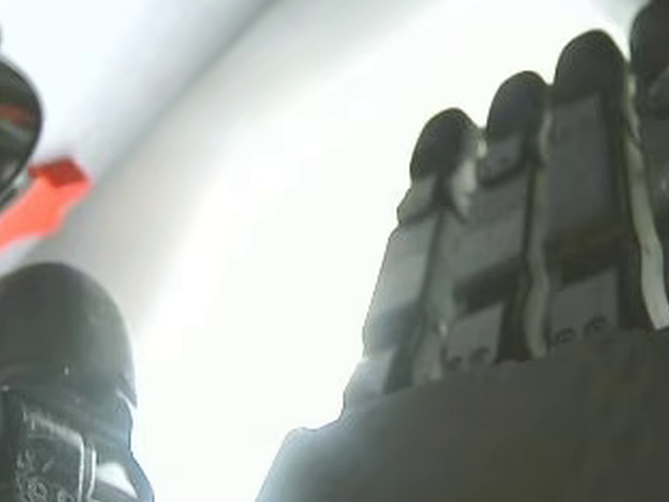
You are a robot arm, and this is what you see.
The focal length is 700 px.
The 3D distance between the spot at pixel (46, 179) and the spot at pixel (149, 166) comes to 8.0 centimetres.
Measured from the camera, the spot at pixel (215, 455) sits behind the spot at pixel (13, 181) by 19.3 centimetres.
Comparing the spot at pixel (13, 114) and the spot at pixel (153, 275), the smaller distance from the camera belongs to the spot at pixel (13, 114).
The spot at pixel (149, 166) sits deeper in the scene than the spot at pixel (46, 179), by 7.4 centimetres.
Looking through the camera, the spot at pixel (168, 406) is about 48.7 centimetres away.
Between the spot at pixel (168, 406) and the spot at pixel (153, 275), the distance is 9.7 centimetres.
